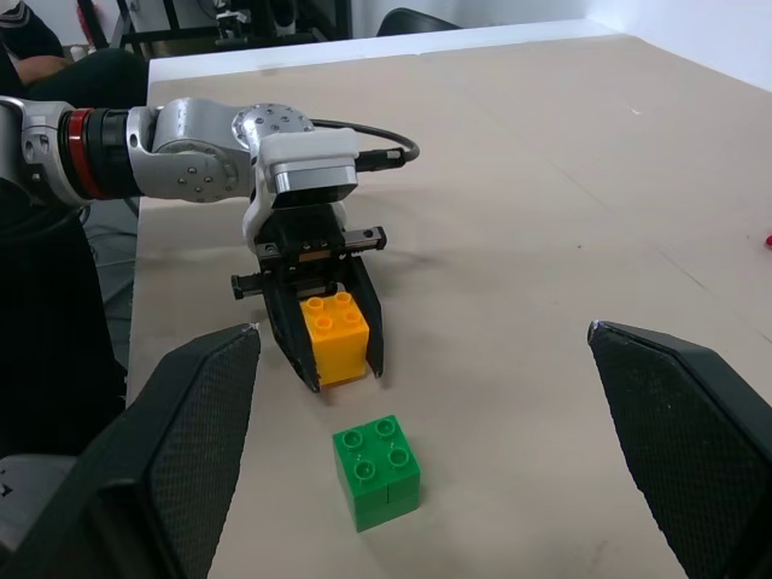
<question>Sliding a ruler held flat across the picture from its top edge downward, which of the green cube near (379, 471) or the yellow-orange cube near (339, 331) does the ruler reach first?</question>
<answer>The yellow-orange cube.</answer>
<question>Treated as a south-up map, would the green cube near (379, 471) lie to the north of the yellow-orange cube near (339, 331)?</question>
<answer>Yes.</answer>
